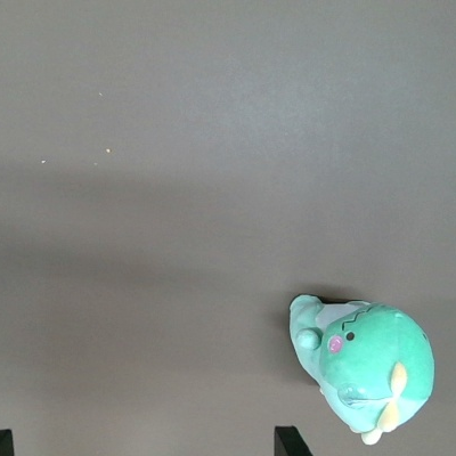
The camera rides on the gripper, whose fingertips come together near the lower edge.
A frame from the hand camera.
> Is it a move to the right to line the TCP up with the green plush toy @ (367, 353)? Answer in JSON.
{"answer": true}
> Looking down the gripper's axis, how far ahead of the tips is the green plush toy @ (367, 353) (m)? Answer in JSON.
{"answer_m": 0.23}
